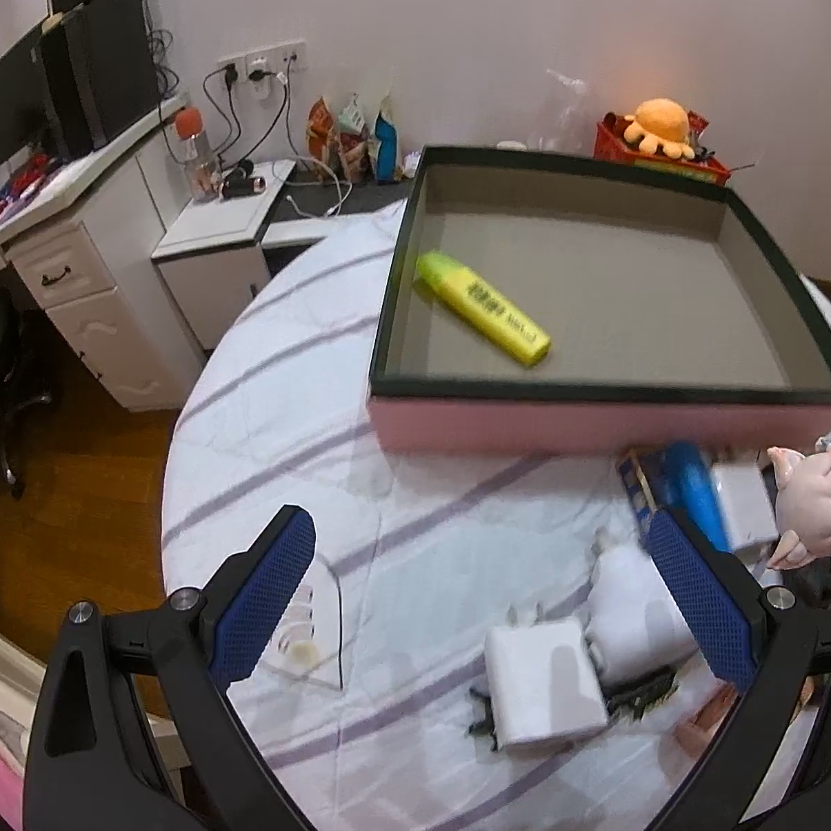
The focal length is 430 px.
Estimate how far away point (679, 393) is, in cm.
17.8
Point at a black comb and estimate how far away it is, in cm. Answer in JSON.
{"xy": [639, 689], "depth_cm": 14.2}
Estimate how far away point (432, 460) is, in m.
0.211
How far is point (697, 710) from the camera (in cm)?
13.7
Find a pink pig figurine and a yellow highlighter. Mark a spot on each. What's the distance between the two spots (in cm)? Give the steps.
Pink pig figurine: pixel (813, 507), depth ~ 11.3 cm
Yellow highlighter: pixel (481, 307), depth ~ 25.2 cm
Offset across the image ~ 14.9 cm
Depth offset = 25.2 - 11.3 = 13.9 cm
Distance = sqrt(offset across the image**2 + depth offset**2) = sqrt(14.9**2 + 13.9**2) = 20.4 cm
